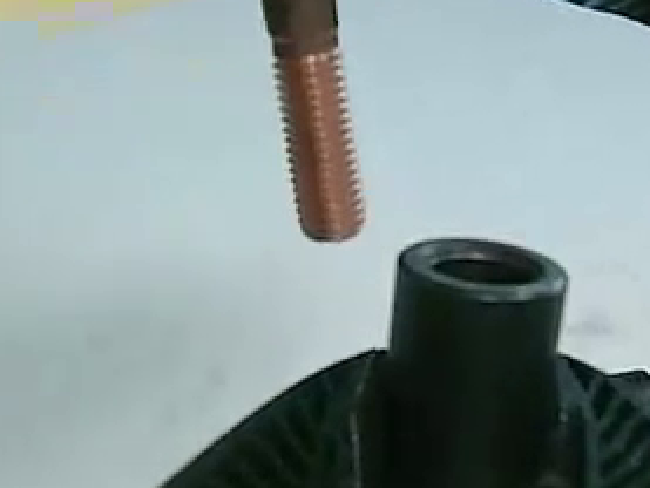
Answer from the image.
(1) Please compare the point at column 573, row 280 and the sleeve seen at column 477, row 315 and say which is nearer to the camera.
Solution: The sleeve seen at column 477, row 315.
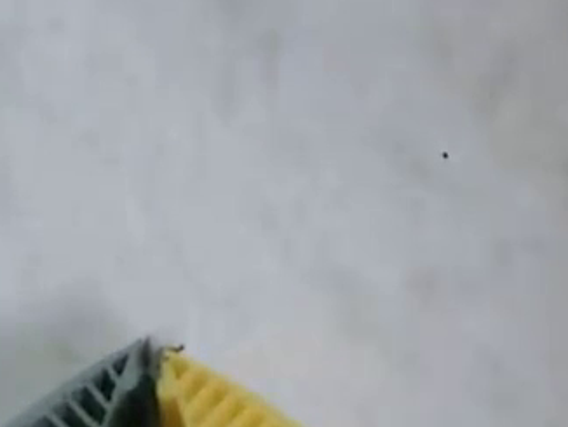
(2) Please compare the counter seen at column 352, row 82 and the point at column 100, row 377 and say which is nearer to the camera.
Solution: The point at column 100, row 377.
